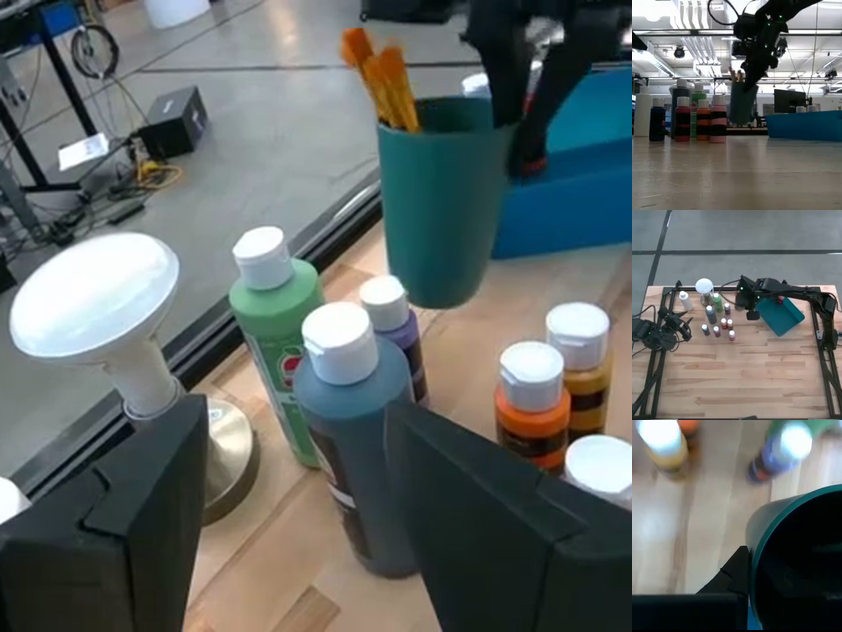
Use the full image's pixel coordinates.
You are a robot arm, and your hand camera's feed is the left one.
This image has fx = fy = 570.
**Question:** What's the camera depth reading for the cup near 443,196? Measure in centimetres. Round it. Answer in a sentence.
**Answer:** It's about 33 centimeters away.

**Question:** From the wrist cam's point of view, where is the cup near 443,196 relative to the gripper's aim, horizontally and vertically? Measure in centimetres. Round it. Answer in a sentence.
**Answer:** Correction is 10 centimeters to the right and 1 centimeter up.

